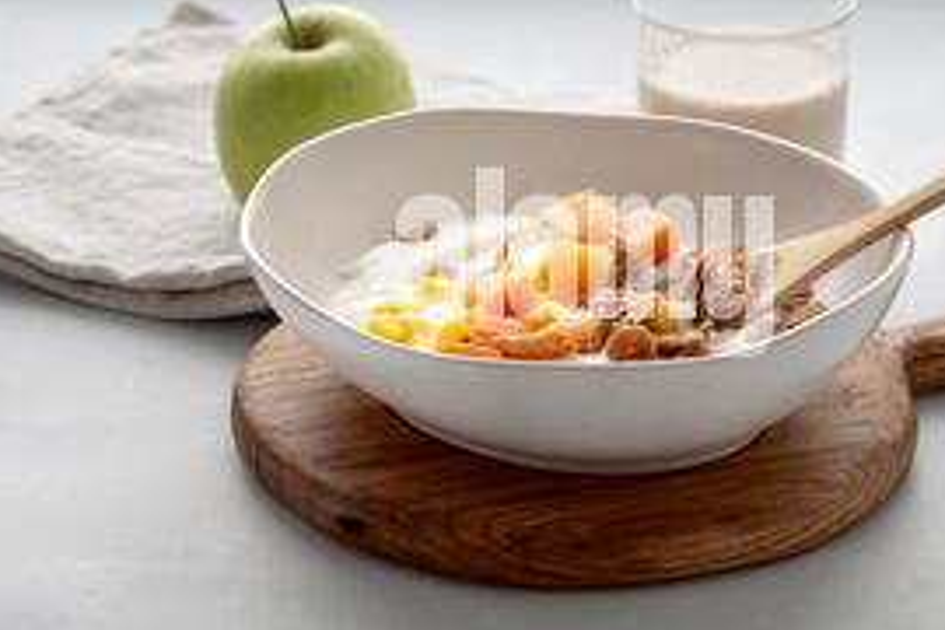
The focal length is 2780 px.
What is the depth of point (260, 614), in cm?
81.7
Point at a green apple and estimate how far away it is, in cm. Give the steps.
Pixel: (302, 85)
Edge pixels: (218, 138), (386, 33)
Apparent span = √((386 − 218)² + (138 − 33)²) = 198 px
Actual span ≈ 7.2 cm
Depth = focal length × actual span / apparent span = 2780 × 7.2 / 198 = 101.1 cm
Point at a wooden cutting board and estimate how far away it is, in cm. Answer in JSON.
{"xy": [666, 509], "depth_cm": 83.5}
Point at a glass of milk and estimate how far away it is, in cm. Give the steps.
Pixel: (747, 50)
Edge pixels: (635, 12), (845, 78)
Apparent span = √((845 − 635)² + (78 − 12)²) = 220 px
Actual span ≈ 8.0 cm
Depth = focal length × actual span / apparent span = 2780 × 8.0 / 220 = 101.1 cm
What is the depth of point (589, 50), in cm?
121.5
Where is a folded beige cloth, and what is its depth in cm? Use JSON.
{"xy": [99, 180], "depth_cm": 106.0}
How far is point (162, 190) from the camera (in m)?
1.056
